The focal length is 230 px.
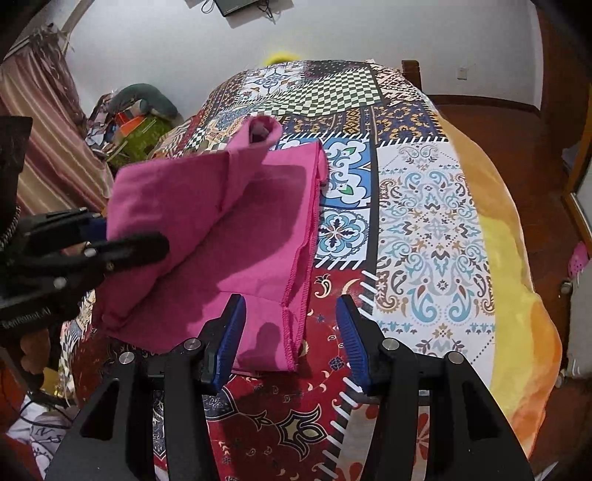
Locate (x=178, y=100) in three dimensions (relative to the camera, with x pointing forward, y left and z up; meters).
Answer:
(1.346, 0.851, 1.118)

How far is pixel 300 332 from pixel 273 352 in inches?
0.93

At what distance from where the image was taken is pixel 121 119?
1.167m

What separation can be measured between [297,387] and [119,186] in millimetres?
169

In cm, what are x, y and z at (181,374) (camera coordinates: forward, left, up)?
(5.9, 3.5, -4.2)

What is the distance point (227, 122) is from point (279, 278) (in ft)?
1.470

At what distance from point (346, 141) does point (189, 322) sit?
0.924 ft

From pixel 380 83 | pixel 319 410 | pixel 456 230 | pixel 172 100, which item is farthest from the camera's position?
pixel 172 100

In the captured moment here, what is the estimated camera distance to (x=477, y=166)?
195 millimetres

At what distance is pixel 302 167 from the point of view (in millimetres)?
242

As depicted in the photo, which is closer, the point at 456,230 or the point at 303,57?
the point at 456,230

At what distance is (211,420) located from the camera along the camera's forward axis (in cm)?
9.7

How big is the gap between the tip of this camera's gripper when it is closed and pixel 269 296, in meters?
0.033

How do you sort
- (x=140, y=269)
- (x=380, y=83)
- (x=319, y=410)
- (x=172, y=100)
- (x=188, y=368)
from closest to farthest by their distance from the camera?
(x=188, y=368), (x=319, y=410), (x=140, y=269), (x=380, y=83), (x=172, y=100)

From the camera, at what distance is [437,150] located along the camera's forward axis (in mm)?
208

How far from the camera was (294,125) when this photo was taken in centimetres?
35.2

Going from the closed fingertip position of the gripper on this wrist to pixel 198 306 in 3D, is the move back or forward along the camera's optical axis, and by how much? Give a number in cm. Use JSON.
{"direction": "forward", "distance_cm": 2.4}

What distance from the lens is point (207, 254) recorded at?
0.607 feet

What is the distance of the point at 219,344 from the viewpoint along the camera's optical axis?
0.256ft

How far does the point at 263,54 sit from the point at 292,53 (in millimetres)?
189

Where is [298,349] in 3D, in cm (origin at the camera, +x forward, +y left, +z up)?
(13.6, -0.6, -6.6)

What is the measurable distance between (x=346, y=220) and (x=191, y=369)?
0.599 feet

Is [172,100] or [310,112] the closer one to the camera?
[310,112]

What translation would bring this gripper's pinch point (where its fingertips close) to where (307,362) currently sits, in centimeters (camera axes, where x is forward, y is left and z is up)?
(0.2, -1.0, -3.8)

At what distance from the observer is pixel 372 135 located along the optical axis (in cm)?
27.1

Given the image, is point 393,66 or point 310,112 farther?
point 393,66

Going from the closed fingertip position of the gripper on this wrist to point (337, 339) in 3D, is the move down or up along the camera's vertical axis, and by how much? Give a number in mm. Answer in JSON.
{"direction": "down", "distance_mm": 25}
